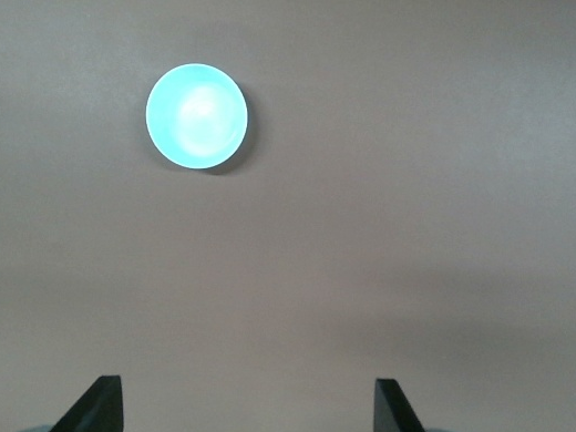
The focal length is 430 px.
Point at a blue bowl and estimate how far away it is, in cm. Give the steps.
Pixel: (196, 117)
Edges: (197, 63), (197, 168)
Apparent span = 168 - 63 = 105 px
Actual span ~ 12.3 cm
Distance from the camera = focal length * actual span / apparent span = 430 * 12.3 / 105 = 50.4 cm
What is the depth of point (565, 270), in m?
0.562
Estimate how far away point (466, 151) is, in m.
0.541
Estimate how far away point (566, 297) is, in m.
0.567
